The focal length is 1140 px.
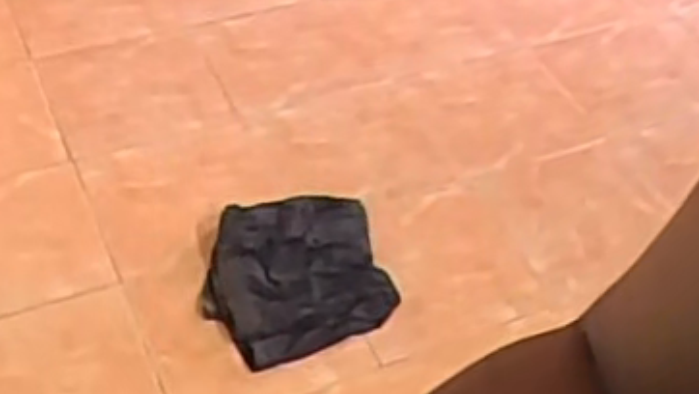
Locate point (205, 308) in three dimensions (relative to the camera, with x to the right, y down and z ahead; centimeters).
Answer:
(-21.5, 16.6, 175.0)

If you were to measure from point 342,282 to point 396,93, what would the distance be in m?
0.480

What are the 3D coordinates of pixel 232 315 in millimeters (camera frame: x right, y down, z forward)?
(-168, 171, 1684)

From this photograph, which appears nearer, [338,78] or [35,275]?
[35,275]

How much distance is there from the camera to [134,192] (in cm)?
188.9

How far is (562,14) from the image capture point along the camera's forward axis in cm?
226.3

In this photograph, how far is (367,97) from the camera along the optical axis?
80.89 inches

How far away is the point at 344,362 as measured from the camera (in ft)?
5.450

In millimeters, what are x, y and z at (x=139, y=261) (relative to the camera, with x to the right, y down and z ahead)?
(-324, 100, 1811)

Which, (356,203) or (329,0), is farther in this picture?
(329,0)

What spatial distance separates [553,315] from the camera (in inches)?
68.05

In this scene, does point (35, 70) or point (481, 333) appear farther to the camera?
point (35, 70)

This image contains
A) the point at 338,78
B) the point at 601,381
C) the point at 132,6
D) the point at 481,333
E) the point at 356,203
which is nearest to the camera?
the point at 601,381

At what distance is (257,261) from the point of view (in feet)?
5.753

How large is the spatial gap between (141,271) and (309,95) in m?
0.481

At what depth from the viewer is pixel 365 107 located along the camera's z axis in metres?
2.001

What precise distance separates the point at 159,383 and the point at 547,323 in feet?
1.902

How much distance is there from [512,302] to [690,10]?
2.981 feet

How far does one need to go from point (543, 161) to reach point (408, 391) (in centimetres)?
53.0

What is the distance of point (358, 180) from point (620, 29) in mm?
651

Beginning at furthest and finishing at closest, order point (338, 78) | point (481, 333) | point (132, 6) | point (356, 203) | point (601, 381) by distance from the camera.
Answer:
point (132, 6), point (338, 78), point (356, 203), point (481, 333), point (601, 381)

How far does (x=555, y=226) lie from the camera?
1865 millimetres

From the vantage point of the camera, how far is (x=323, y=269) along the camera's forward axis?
175.3cm
